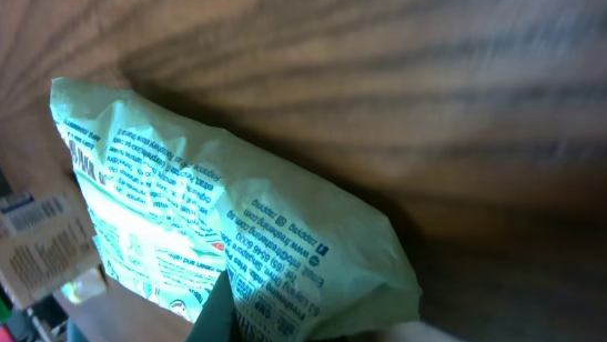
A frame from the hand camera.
**Tell me how far into the scene the surface at (24, 192) sits, measured from the camera. Measure in centimetres. Digits only.**
20.7

**Give an estimate of the distance between the surface at (301, 169) and the surface at (374, 42). Measure in centimetres. Digits only.**
3.2

**Distance from camera to the surface at (127, 111): does it exceed 5 centimeters?**
Yes.

**Can you see whether the surface at (374, 42) or the surface at (57, 274) is farther from the camera?**
surface at (57, 274)

**Find the distance between the surface at (322, 328) and the camera. Measure in centimetres. Digits only.**
6.6

**Report the depth value at the surface at (301, 169). Measure in centimetres. Digits only.**
8.3

**Distance between the surface at (57, 274) and the surface at (475, 339) please
Measure in centimetres. Digits only.**
22.0

